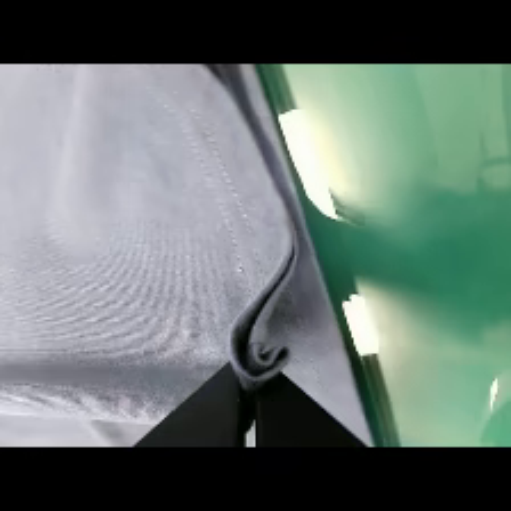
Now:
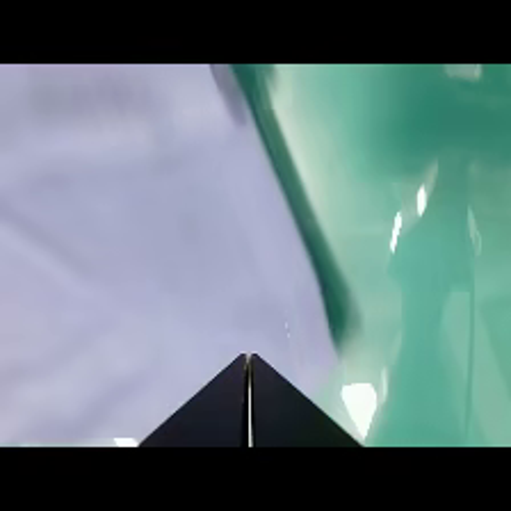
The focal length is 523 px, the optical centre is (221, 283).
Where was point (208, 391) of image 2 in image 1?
on the gripper
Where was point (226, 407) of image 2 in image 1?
on the gripper
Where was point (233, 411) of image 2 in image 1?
on the gripper
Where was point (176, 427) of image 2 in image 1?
on the gripper
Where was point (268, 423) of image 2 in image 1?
on the gripper
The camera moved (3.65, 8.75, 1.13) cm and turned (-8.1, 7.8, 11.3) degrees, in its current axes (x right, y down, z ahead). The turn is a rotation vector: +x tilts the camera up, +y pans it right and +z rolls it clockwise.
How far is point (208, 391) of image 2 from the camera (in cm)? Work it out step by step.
Match in image 1: it moves with the camera, so can't triangulate
Depth by eye ≈ 13.3 cm
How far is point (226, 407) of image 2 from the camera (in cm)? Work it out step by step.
Match in image 1: it moves with the camera, so can't triangulate
Depth by eye ≈ 12.4 cm
